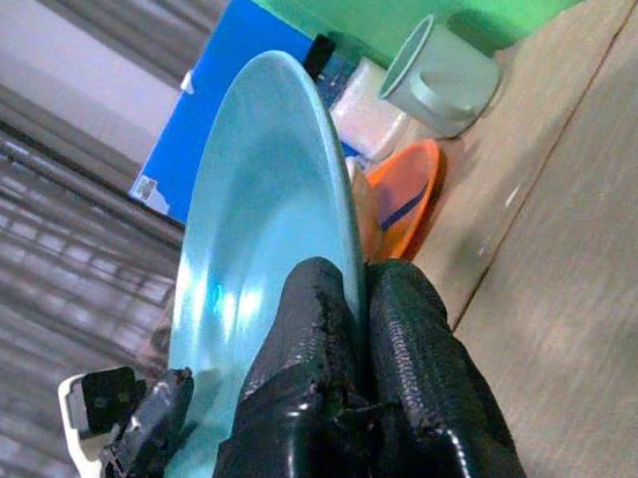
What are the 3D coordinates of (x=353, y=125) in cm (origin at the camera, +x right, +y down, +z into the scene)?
(4.4, -14.6, 59.7)

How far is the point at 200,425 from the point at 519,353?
0.169m

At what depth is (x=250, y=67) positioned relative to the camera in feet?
0.537

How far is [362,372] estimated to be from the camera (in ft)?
0.233

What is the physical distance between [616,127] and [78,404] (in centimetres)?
37.1

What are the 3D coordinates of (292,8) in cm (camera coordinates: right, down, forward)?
(-3.2, -28.6, 57.2)

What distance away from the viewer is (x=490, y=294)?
27.3cm

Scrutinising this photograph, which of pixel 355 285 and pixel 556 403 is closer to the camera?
pixel 355 285

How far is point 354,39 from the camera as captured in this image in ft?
1.844

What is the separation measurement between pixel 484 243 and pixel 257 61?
207 millimetres

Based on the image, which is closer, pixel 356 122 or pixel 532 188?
pixel 532 188

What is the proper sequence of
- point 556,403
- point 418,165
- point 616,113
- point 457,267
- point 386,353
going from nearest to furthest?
point 386,353, point 556,403, point 616,113, point 457,267, point 418,165

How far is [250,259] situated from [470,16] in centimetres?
32.4

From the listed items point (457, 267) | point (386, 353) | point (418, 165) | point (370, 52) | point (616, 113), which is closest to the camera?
point (386, 353)

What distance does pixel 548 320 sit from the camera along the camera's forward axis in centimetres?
22.5

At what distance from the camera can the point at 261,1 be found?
596mm

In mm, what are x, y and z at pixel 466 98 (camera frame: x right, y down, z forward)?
(124, -118, 390)

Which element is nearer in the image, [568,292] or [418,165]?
[568,292]

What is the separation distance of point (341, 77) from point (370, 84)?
1.44 inches

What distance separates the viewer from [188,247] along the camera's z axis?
0.265 meters

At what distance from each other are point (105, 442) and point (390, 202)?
33.1 cm

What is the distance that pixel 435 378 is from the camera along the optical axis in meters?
0.063

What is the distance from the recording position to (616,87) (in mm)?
260
